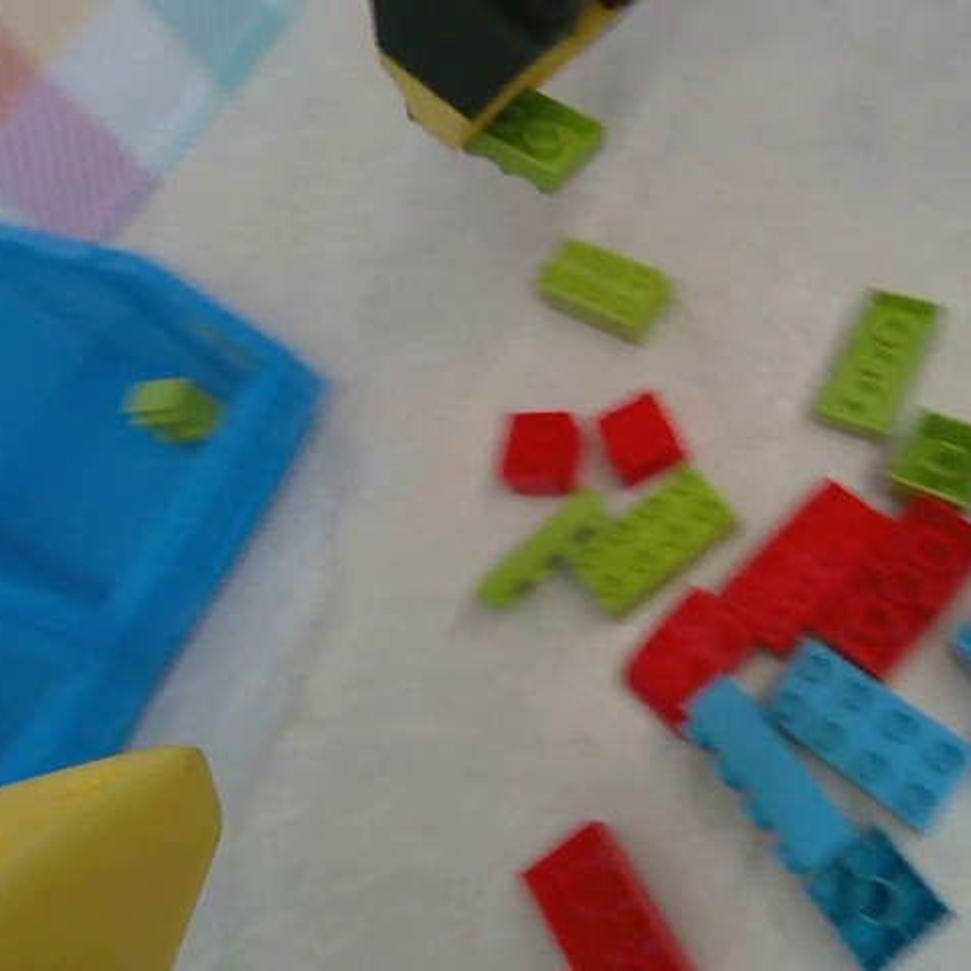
If the image were mistakenly rotated a full 360 degrees, which side of centre would the lime green lego located at [862, 395] land on, left or right?
(a) left (b) right
b
To grab the red lego located at [605, 921] from the side while staying clear of the blue lego located at [907, 759], approach from its right or left side, camera's view?
(a) right (b) left
b
Turn this photo 90° to the right: does the small red square located at [638, 433] end up below or above the lime green lego located at [862, 395]?
(a) below (b) above
b
In a coordinate system for this image where y increases upward, would the lime green lego located at [862, 395] get a higher y value than the blue lego located at [907, 759]?
(a) yes (b) no
a
Seen from the camera, does reaching the blue lego located at [907, 759] from its left put the hand between the red lego located at [605, 921] and the blue lego located at [907, 759]?
(a) yes (b) no
a
